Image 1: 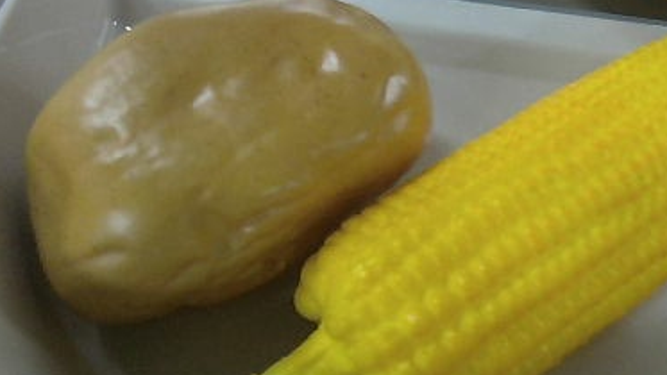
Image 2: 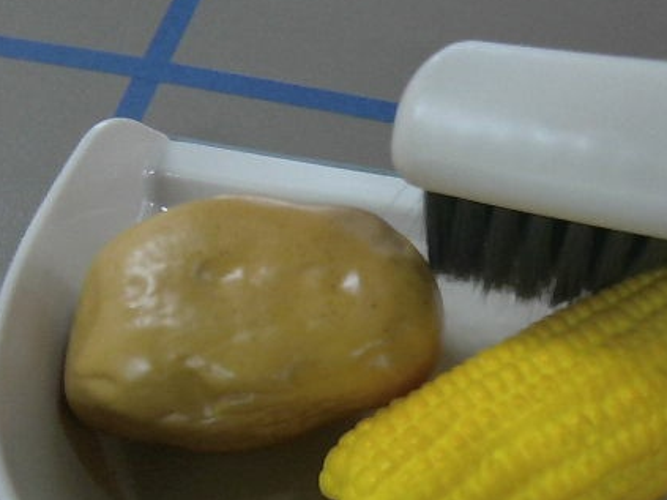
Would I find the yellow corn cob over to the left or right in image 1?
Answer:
Right
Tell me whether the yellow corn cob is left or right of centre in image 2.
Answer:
Right
